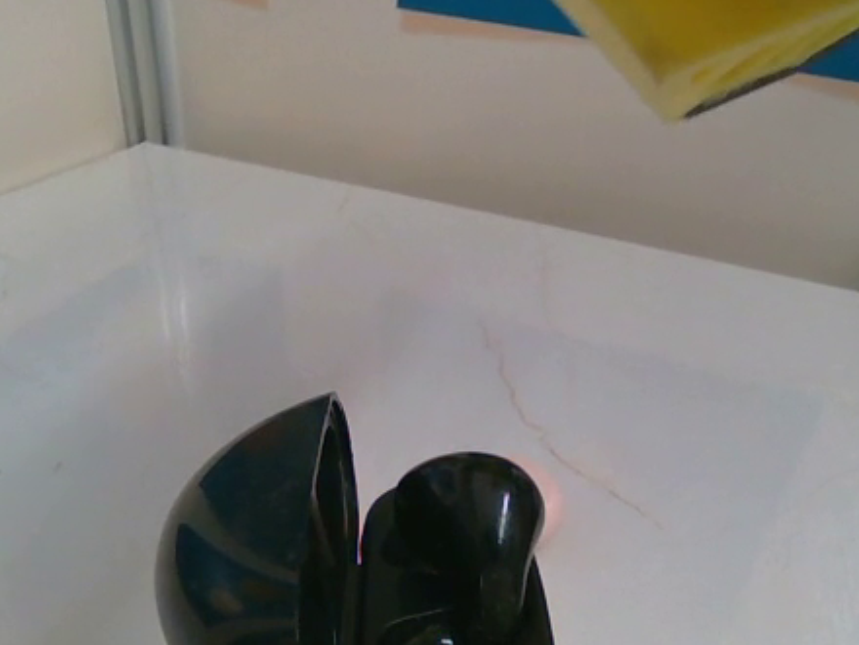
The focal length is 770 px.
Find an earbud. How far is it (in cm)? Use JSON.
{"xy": [467, 509], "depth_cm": 7.8}
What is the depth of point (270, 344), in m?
0.413
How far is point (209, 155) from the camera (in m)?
0.720
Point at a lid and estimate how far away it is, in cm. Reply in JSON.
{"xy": [260, 538], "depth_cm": 6.8}
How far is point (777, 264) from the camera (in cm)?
61.9
